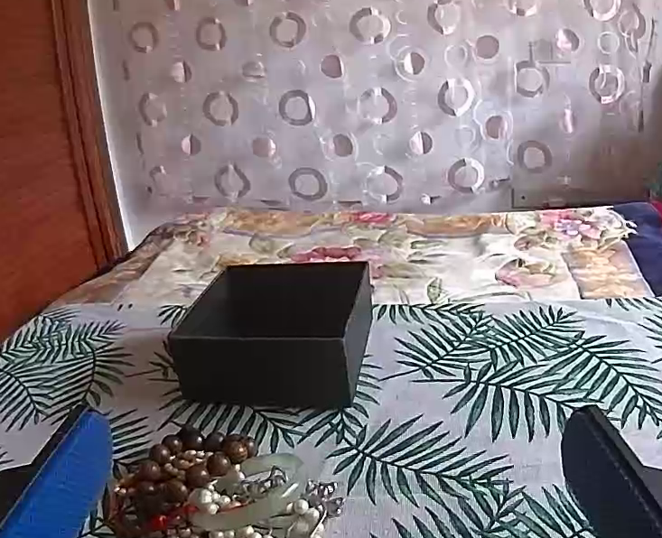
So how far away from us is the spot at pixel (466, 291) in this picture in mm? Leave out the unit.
1128
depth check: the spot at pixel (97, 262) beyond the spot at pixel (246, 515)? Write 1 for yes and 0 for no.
1
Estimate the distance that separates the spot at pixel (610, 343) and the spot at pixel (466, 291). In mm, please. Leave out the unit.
731
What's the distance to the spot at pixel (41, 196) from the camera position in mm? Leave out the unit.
1238
